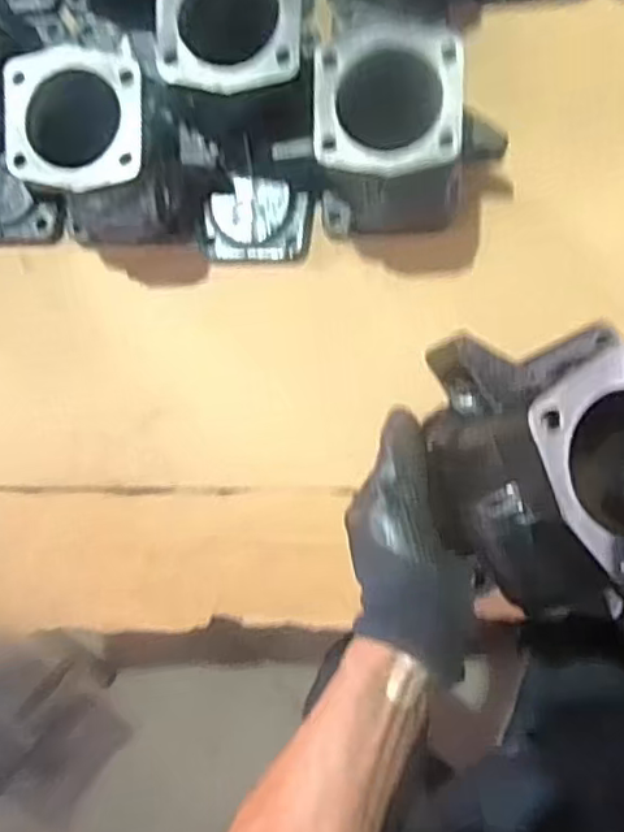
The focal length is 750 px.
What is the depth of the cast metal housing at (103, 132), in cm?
60.2
